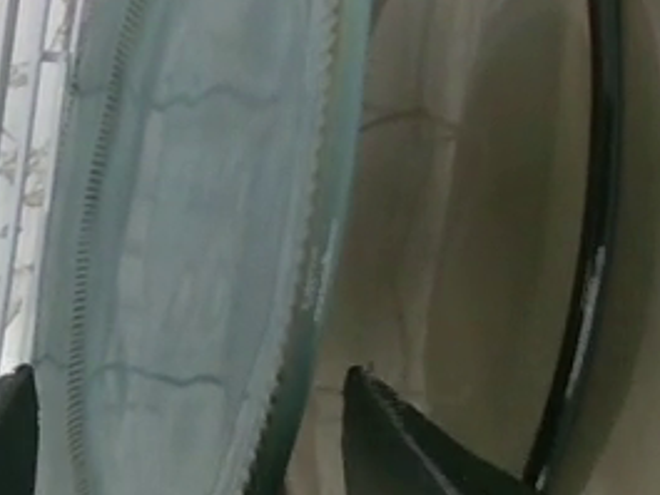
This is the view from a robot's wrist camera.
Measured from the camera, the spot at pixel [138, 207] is 9.2 in away.
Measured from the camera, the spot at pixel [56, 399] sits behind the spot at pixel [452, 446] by 5.9 in.
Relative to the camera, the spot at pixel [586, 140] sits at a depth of 6.3 in.
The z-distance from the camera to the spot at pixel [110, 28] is 10.3 in.
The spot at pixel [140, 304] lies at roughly 8.7 in from the camera.
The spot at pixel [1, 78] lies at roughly 13.0 in from the camera.
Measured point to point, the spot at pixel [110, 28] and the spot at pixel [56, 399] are 4.1 in apart.
